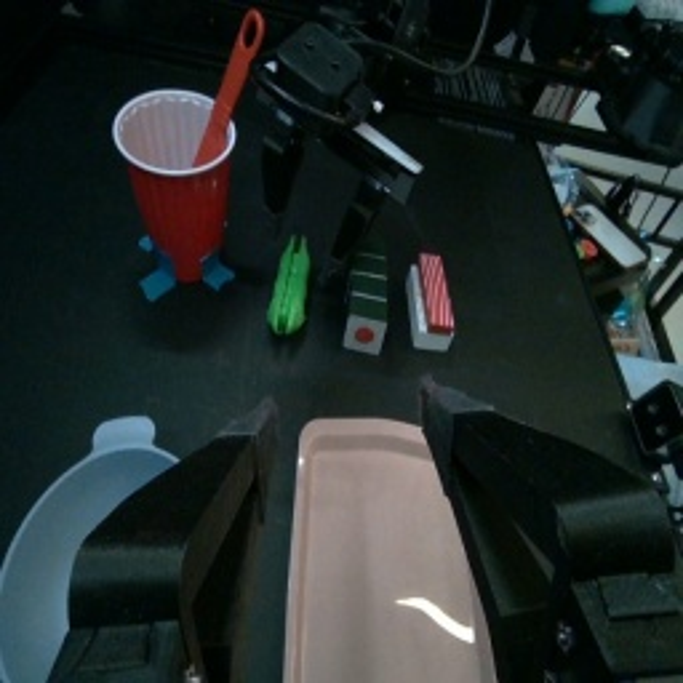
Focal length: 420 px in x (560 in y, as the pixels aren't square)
Q: Measure how much further back the spot at pixel (273, 254) is relative to the black table at (110, 377).
A: 95 millimeters
Q: How far is the pink tray at (372, 521) from me, looking through this camera?
A: 338 millimeters
Q: Would you say the spot at pixel (22, 126) lies more than 240 millimeters from where the camera is? Write 1 for yes and 0 for no.
A: 1
